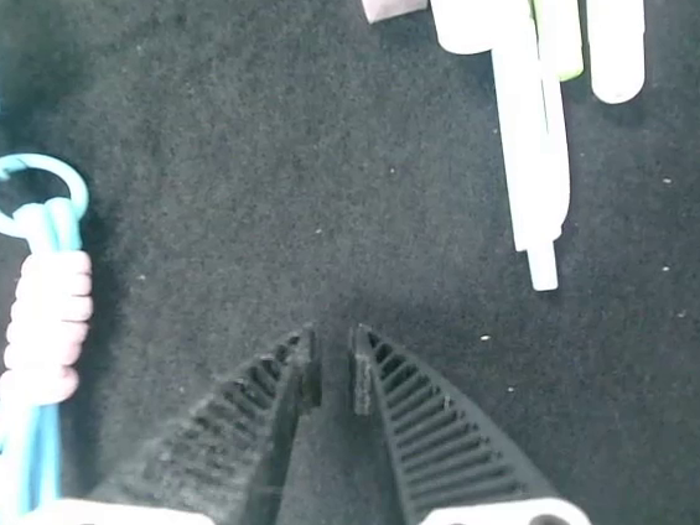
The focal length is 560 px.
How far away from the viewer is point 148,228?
144 millimetres

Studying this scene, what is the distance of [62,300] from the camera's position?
0.447 ft

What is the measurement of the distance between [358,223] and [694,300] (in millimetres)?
88

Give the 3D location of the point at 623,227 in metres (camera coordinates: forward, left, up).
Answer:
(0.141, -0.070, 0.009)

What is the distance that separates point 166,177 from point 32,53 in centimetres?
4.7

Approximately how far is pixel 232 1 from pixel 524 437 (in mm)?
133

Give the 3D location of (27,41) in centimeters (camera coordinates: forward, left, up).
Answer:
(14.5, 8.1, 5.5)

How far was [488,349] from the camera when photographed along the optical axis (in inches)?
5.50

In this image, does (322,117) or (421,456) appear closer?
(421,456)

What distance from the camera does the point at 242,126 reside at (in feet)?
0.476

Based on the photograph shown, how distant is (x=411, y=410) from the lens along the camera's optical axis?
4.20 inches

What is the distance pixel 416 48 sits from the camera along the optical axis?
5.71 inches

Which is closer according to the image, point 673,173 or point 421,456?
point 421,456

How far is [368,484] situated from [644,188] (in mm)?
103

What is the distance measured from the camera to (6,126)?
0.145 m

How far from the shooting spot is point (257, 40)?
146 mm

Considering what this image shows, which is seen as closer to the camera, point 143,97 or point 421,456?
point 421,456

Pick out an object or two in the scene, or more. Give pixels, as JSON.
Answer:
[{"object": "strap ring", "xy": [27, 192]}]
